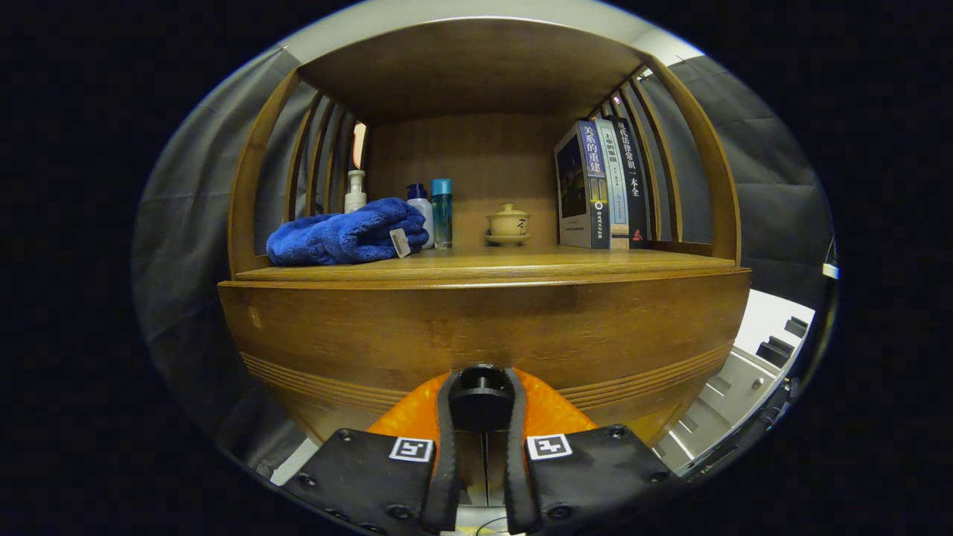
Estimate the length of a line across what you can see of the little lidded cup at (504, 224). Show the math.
Actual size ≈ 7.2 cm
Edge pixels: (488, 224), (527, 224)
Size in the image = 527 - 488 = 39 px
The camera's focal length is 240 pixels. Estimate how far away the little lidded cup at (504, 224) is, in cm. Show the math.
Distance = focal length × actual size / size in the image = 240 × 7.2 / 39 = 44.3 cm
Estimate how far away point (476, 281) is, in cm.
17.4
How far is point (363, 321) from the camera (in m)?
0.173
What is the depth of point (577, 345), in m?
0.179
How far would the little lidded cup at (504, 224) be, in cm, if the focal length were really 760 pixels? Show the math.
Distance = focal length × actual size / size in the image = 760 × 7.2 / 39 = 140.3 cm
